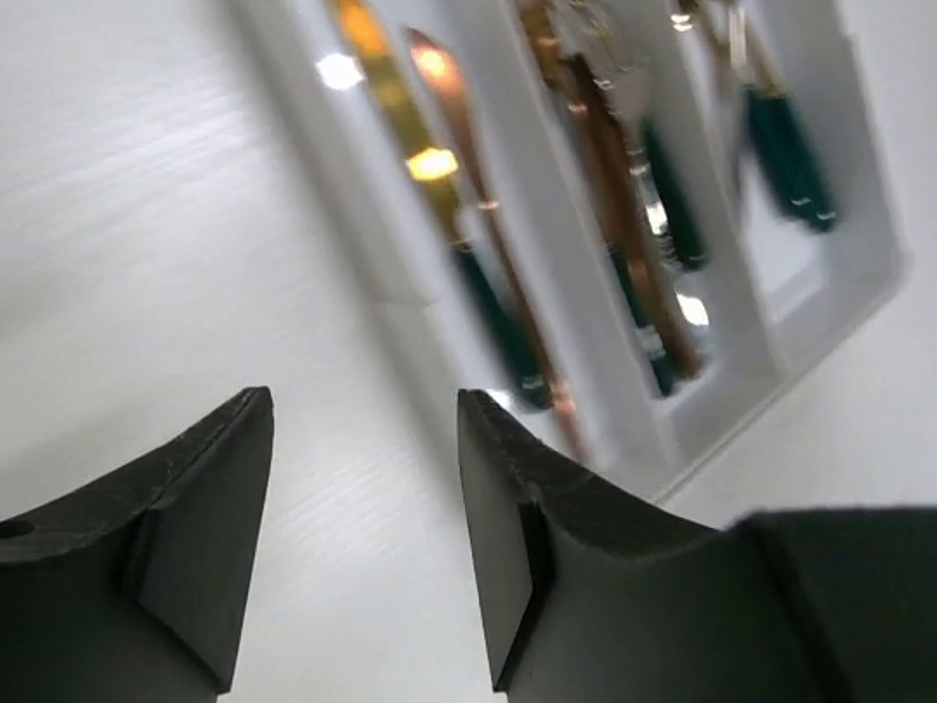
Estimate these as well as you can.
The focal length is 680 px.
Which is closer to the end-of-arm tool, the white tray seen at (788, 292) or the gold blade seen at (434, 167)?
Looks like the gold blade.
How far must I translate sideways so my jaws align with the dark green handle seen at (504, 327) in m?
From here, 0.055 metres to the right.
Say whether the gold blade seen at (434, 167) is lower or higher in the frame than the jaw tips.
The gold blade seen at (434, 167) is higher in the frame.
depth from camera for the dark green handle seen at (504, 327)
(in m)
0.285 metres from the camera.
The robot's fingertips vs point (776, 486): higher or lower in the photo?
The robot's fingertips are higher in the photo.
